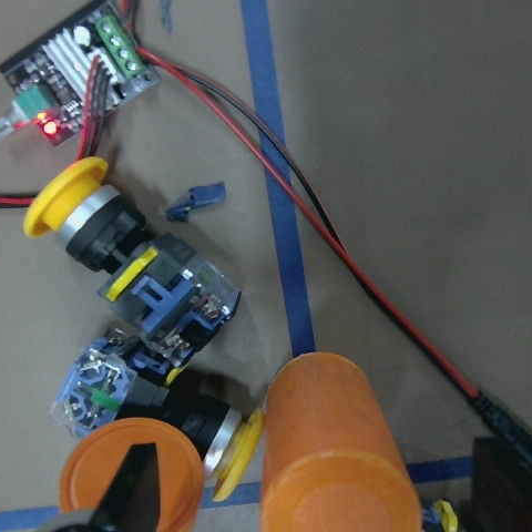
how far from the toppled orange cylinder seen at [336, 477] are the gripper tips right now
approx 2 cm
